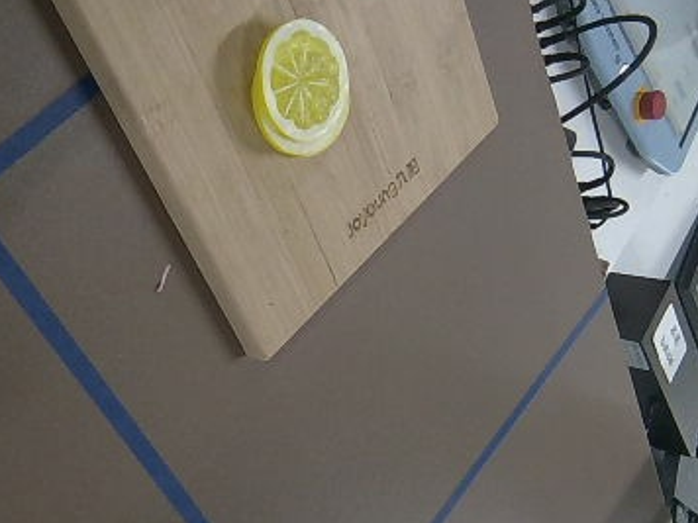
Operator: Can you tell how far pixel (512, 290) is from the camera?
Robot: approximately 67.4cm
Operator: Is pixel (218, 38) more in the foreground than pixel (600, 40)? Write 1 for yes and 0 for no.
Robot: 1
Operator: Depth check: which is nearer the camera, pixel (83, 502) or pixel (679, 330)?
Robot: pixel (83, 502)
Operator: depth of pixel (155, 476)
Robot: approximately 45.5cm
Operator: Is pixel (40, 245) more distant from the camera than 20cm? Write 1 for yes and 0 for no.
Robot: 1
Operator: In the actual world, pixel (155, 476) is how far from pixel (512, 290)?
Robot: approximately 32.1cm
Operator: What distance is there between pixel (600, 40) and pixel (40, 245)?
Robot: approximately 62.2cm
